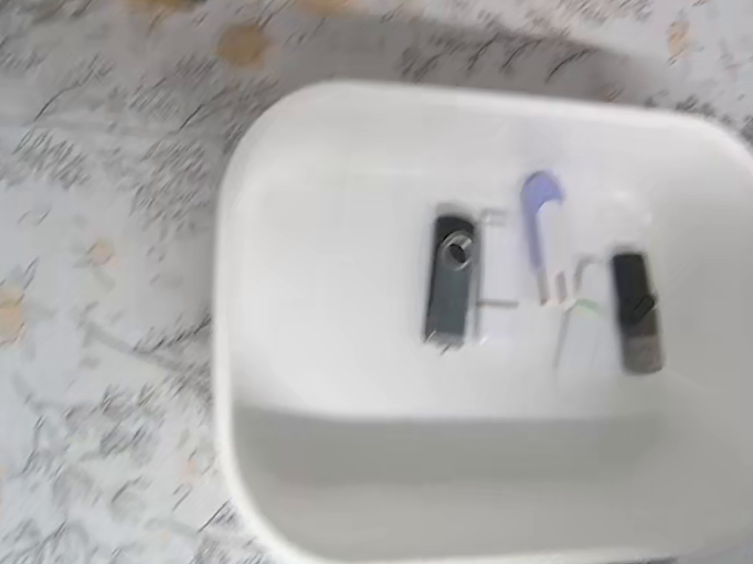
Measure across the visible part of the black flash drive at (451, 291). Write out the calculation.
Actual size ≈ 5.8 cm
Endpoints: (447, 346), (457, 214)
Size in the image = √((457 − 447)² + (346 − 214)²) = 132 px
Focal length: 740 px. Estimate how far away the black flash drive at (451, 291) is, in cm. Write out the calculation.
Distance from the camera = focal length × actual size / size in the image = 740 × 5.8 / 132 = 32.5 cm
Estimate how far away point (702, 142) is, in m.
0.327
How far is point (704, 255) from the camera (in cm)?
35.2
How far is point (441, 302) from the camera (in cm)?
33.6
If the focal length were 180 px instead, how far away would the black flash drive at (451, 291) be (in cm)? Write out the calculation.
Distance from the camera = focal length × actual size / size in the image = 180 × 5.8 / 132 = 7.9 cm
